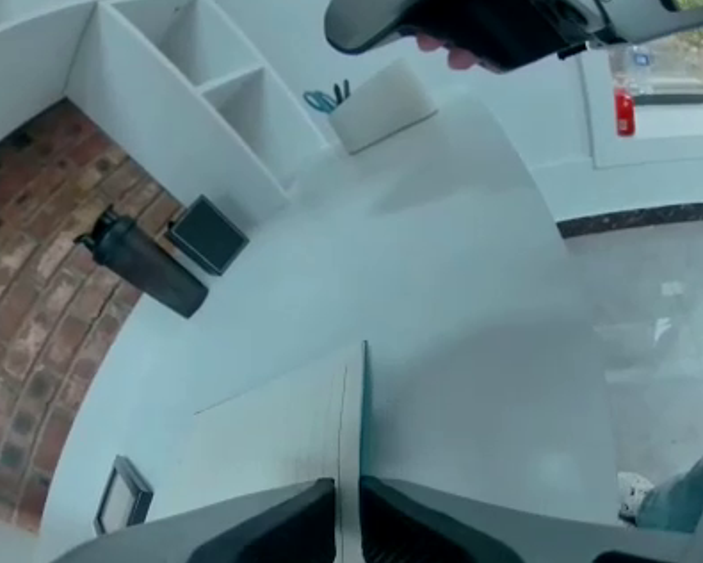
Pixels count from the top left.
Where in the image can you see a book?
[276, 435]
